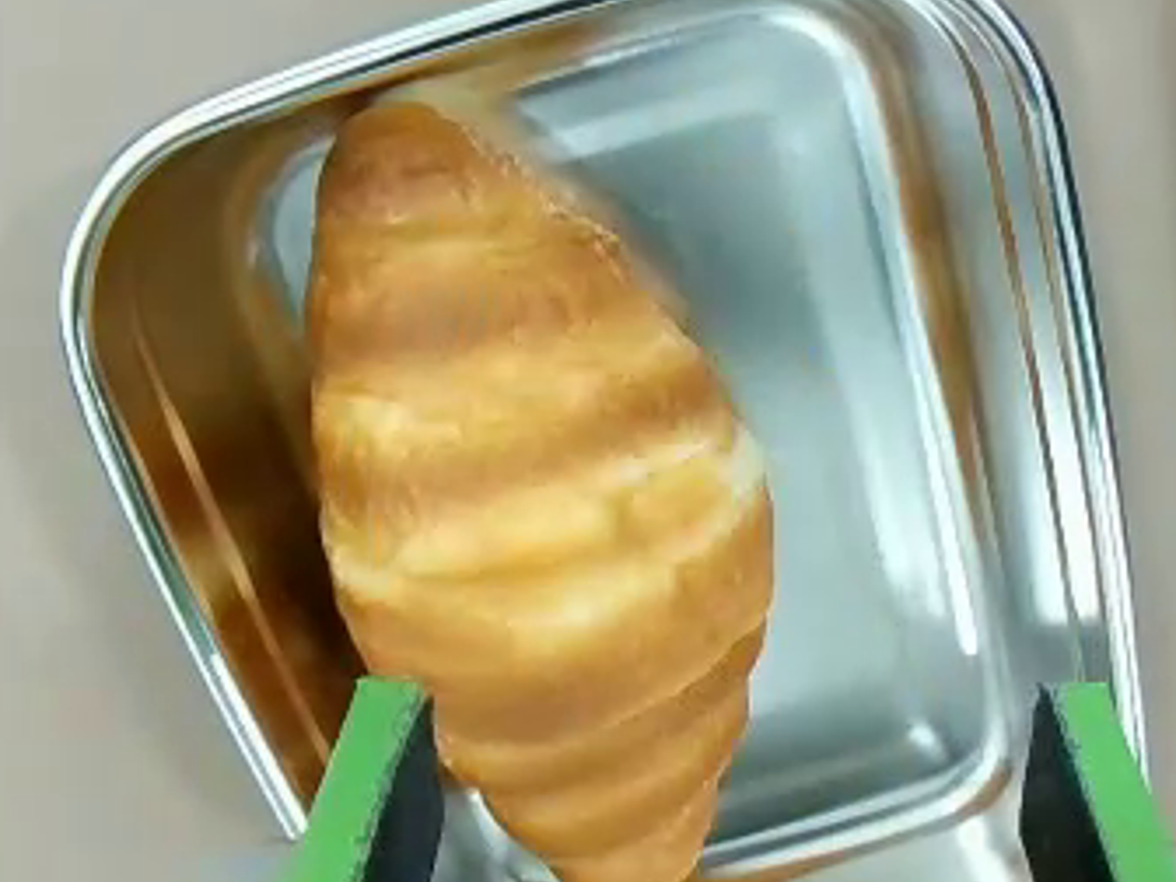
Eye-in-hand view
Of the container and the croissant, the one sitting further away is the container.
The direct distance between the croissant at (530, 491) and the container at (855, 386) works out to 6.7 centimetres.
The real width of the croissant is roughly 6.7 centimetres.
